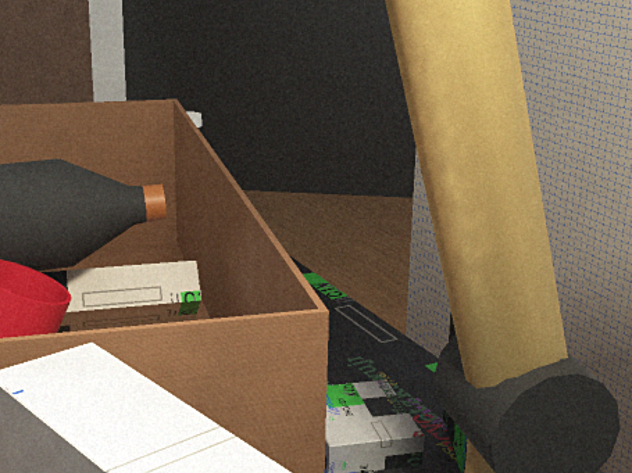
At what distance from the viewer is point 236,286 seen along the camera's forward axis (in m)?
0.849

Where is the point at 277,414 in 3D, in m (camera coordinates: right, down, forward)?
(-0.023, 0.105, 0.612)

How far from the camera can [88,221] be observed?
80.9cm

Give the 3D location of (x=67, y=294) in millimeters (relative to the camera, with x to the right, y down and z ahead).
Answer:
(-188, 44, 784)

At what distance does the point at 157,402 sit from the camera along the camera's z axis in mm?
486

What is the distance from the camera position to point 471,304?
51.7cm

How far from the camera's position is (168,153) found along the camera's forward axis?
1155 millimetres

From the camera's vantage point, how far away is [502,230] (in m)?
0.494

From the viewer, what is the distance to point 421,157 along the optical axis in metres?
0.500

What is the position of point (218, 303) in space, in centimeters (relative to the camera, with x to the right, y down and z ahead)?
(-8.8, 6.1, 94.1)

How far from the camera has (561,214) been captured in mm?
1194

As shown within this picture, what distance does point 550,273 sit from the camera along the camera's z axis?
0.520m
